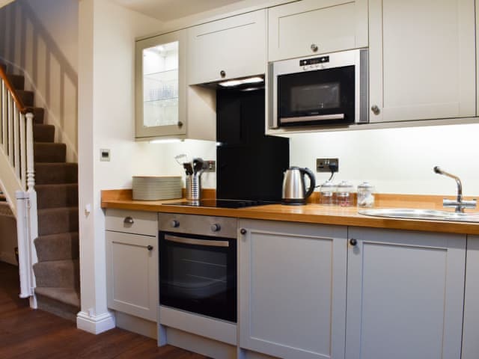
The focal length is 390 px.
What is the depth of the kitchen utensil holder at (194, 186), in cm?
292.2
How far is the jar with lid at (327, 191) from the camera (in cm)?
244.1
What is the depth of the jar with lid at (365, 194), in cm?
230.5
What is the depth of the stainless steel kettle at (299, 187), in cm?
240.2
